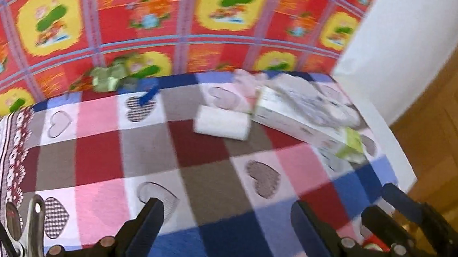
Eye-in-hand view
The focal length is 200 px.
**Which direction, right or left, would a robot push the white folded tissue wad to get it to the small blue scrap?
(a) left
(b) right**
a

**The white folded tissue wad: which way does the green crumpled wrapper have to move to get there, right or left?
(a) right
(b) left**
a

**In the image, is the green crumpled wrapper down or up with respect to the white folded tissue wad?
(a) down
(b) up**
b

